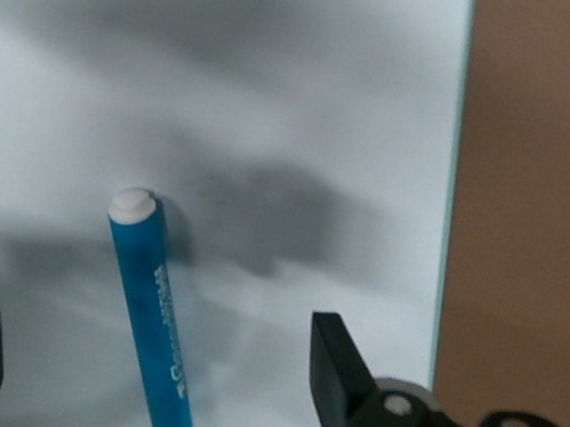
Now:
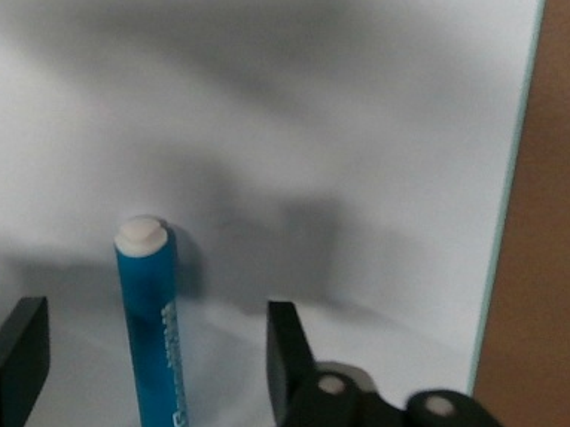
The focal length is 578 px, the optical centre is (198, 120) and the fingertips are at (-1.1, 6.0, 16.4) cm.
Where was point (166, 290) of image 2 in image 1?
[157, 254]
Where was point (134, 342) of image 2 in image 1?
[131, 303]
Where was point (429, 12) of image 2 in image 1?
out of view
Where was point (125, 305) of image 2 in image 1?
[121, 269]
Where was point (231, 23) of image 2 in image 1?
[203, 9]
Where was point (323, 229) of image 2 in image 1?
[298, 195]
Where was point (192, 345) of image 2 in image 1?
[184, 303]
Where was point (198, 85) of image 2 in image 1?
[177, 67]
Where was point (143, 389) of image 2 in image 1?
[140, 344]
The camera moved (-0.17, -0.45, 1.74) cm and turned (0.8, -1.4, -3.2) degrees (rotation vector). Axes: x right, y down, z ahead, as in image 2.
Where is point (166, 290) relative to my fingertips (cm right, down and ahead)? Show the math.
Same point in image 1: (157, 254)
Lens distortion: small
Without the rotation = (157, 254) rotated by (-0.8, 1.4, 3.2) degrees = (163, 260)
Disparity in y = 260 - 290 = -30 px
Pixels from centre = 260 - 120 = 140 px
Depth = (focal length · move down - pixels from centre · move ahead) / disparity = (578 · (-0.45) - 140 · 1.74) / (-30) = (-260.1 - 243.6) / (-30) = -503.7 / (-30) = 16.8 cm
Right of the camera = (x - centre x) · depth / focal length = (166 - 198) · 16.8 / 578 = -0.9 cm
Down from the camera = (y - centre y) · depth / focal length = (290 - 120) · 16.8 / 578 = 4.9 cm
From the fingertips = (right, down, depth) - fingertips = (-0.9, 4.9, 16.8) - (-1.1, 6.0, 16.4) = (0.2, -1.1, 0.4) cm
Between the fingers? maybe
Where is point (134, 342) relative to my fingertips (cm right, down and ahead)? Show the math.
Same point in image 1: (131, 303)
Lens distortion: small
Without the rotation = (131, 303) rotated by (-0.8, 1.4, 3.2) degrees = (135, 308)
Disparity in y = 308 - 342 = -34 px
Pixels from centre = 308 - 120 = 188 px
Depth = (focal length · move down - pixels from centre · move ahead) / disparity = (578 · (-0.45) - 188 · 1.74) / (-34) = (-260.1 - 327.12) / (-34) = -587.22 / (-34) = 17.3 cm
Right of the camera = (x - centre x) · depth / focal length = (134 - 198) · 17.3 / 578 = -1.9 cm
Down from the camera = (y - centre y) · depth / focal length = (342 - 120) · 17.3 / 578 = 6.6 cm
From the fingertips = (right, down, depth) - fingertips = (-1.9, 6.6, 17.3) - (-1.1, 6.0, 16.4) = (-0.8, 0.6, 0.9) cm
Between the fingers? maybe
